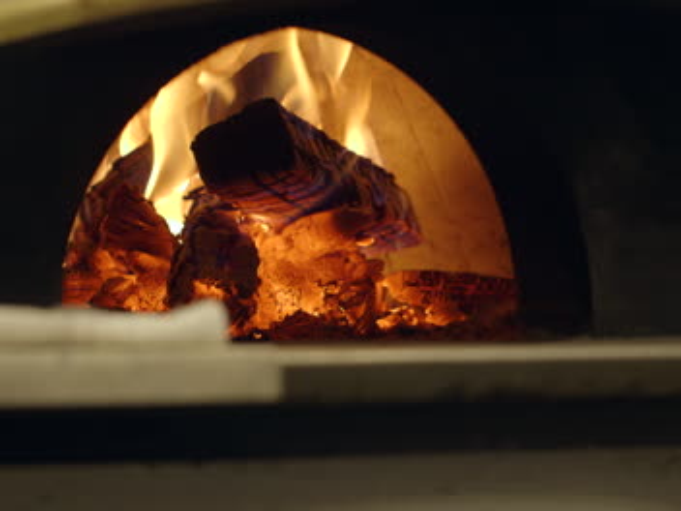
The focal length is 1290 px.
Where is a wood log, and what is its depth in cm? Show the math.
Location: (302, 177)
Edge pixels: (198, 134), (418, 229)
Apparent size = √((418 − 198)² + (229 − 134)²) = 240 px
Real size ≈ 25.0 cm
Distance from the camera = focal length × real size / apparent size = 1290 × 25.0 / 240 = 134.4 cm
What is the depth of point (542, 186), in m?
1.218
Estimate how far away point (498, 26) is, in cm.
116.6
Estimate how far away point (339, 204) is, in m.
1.395
